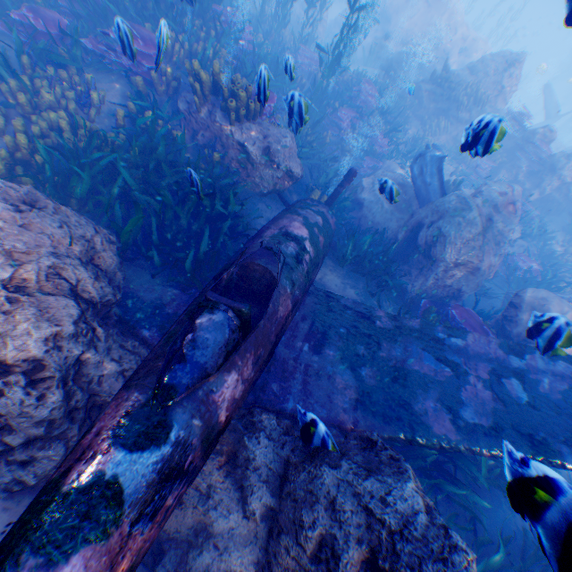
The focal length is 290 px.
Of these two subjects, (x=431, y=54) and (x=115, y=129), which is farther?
(x=431, y=54)

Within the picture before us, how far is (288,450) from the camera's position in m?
2.91

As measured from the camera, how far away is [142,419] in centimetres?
212

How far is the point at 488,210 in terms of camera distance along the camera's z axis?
842 centimetres

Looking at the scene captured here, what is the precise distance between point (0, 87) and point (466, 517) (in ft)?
37.0

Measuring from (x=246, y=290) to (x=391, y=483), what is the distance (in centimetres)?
280

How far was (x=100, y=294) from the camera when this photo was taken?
3.56 meters

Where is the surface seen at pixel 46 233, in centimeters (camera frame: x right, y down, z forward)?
(-265, -58, 317)

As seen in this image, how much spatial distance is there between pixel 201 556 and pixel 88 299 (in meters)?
2.90

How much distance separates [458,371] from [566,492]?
156 inches

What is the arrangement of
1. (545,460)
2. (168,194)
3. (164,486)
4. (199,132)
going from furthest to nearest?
(199,132) > (168,194) > (545,460) > (164,486)

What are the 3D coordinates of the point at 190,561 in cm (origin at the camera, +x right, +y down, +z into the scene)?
(-89, 257, 267)

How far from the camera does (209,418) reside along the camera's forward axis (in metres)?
2.46

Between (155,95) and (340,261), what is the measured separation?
584 cm

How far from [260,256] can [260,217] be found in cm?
293

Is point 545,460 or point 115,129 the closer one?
point 545,460

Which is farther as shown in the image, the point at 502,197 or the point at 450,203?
the point at 502,197

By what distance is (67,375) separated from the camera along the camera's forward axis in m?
2.84

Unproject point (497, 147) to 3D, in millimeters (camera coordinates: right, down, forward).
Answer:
(2669, -1755, 3611)

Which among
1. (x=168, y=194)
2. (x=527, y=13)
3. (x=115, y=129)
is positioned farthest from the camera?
(x=527, y=13)

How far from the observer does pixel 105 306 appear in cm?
368

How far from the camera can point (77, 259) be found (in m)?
3.37

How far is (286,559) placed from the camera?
244 cm
